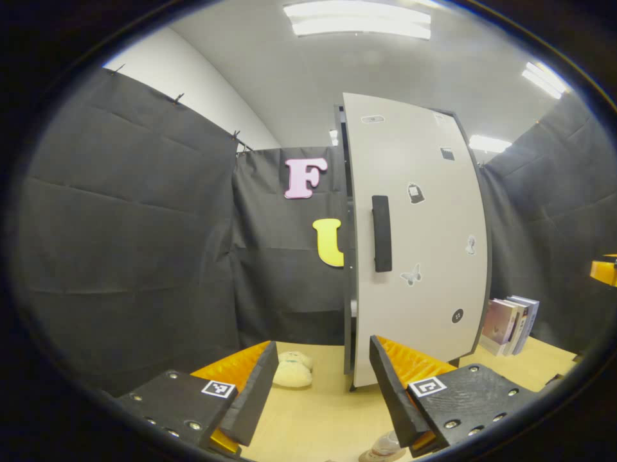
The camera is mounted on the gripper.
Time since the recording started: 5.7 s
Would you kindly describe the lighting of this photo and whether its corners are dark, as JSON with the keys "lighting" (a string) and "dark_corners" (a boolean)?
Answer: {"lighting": "bright indoor ceiling lights", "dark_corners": true}
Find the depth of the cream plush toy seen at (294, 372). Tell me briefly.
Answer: Approximately 0.52 meters.
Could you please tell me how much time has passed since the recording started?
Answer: 5.7 s
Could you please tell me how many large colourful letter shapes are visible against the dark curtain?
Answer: There are two large colourful letter shapes.
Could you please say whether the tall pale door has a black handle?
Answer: Yes, it does.
